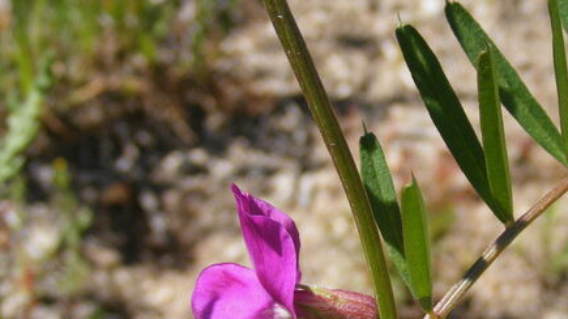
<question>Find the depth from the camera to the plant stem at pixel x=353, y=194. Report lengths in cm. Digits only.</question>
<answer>13.5</answer>
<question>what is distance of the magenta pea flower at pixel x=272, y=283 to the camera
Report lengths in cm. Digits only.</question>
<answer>15.1</answer>
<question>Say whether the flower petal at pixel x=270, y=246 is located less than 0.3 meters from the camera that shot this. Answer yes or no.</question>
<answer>Yes</answer>
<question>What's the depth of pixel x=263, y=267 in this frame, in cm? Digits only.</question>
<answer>15.1</answer>
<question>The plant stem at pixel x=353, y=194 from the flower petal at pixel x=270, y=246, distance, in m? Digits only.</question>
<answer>0.018</answer>
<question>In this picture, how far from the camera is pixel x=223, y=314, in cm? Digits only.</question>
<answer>15.1</answer>
